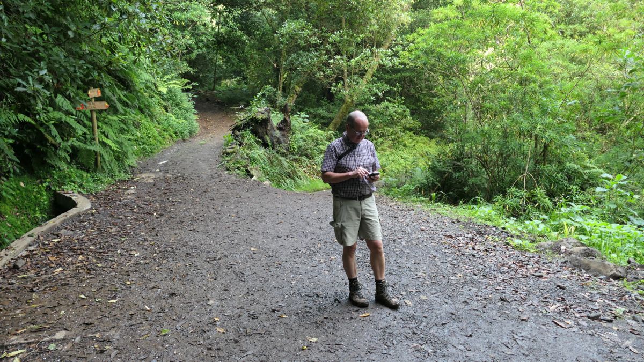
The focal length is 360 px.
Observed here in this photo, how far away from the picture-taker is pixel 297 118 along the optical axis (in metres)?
14.2

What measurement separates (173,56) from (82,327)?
140 inches

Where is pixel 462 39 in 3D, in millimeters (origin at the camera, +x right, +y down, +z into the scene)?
(3356, -3362, 8508)

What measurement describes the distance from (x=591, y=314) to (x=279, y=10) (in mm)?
17508

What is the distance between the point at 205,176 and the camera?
9.08 metres

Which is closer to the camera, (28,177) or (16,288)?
(16,288)

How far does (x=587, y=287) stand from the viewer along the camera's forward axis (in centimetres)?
395

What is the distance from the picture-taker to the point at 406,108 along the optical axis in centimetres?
1568

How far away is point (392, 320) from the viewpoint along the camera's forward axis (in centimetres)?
326

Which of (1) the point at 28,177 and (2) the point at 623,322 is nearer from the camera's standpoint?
(2) the point at 623,322

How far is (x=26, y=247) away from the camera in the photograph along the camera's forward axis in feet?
15.5

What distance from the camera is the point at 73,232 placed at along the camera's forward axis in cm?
532

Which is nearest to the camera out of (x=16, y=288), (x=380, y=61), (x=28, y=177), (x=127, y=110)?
(x=16, y=288)

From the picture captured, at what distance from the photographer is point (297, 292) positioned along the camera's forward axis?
383cm

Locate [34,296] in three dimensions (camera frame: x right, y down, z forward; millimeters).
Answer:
(-2978, 1199, 3693)

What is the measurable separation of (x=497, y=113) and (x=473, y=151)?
3.36 feet

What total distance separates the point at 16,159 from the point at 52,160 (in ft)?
2.51

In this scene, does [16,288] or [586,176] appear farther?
[586,176]

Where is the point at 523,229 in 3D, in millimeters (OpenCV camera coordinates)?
(3445, 835, 6105)

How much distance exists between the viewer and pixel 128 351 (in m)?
2.86

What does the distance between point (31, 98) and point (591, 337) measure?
6.02 m

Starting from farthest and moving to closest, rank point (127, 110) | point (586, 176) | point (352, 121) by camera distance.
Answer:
point (127, 110) > point (586, 176) > point (352, 121)

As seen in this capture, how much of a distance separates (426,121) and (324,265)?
575 inches
